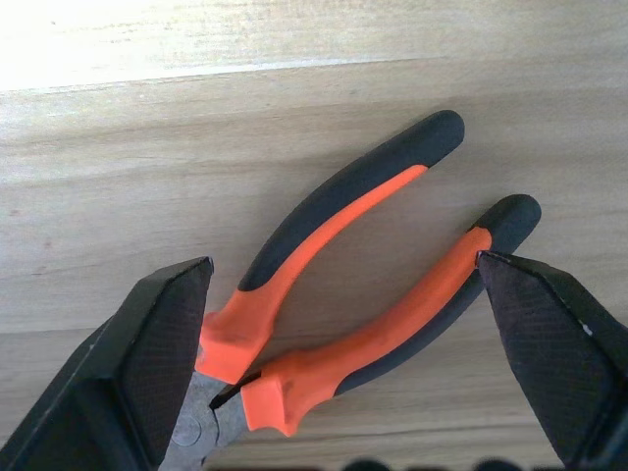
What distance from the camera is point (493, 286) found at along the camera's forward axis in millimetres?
95

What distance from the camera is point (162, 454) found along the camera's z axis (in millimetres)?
70

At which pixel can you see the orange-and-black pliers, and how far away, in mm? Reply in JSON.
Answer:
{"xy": [371, 337], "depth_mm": 129}

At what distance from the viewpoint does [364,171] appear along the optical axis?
0.114 meters

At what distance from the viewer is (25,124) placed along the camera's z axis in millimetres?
122

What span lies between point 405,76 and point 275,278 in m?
0.075

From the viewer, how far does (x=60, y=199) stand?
0.126 m

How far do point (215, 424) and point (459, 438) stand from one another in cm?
9.0

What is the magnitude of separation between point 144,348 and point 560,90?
14.0 cm

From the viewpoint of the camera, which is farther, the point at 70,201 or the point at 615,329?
the point at 70,201

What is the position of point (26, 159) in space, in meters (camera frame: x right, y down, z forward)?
(-0.091, -0.024, 0.124)

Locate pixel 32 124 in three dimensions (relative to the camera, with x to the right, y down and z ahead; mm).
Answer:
(-88, -35, 122)

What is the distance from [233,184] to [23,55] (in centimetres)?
7.5

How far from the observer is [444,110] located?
0.392ft

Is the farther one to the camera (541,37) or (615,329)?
(541,37)

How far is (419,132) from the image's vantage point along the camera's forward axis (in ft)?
0.379

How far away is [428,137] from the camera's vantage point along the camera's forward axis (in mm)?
115

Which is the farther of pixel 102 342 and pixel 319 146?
pixel 319 146
